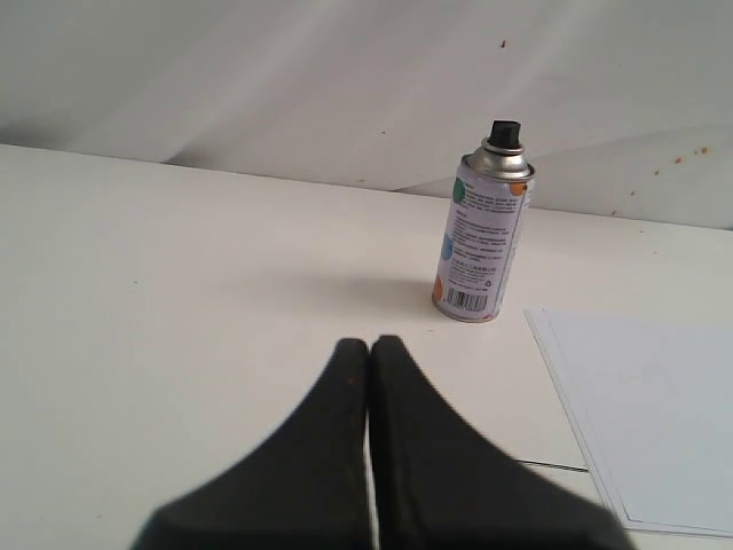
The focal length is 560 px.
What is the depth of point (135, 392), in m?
0.374
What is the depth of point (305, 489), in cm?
6.5
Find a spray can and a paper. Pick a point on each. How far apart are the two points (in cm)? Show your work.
Spray can: pixel (481, 242), depth ≈ 44.9 cm
Paper: pixel (654, 411), depth ≈ 40.5 cm
Gap across the image ≈ 16.5 cm
Depth gap = 44.9 - 40.5 = 4.4 cm
Total distance = √(gap across the image² + depth gap²) = √(16.5² + 4.4²) = 17.1 cm
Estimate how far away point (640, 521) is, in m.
0.323
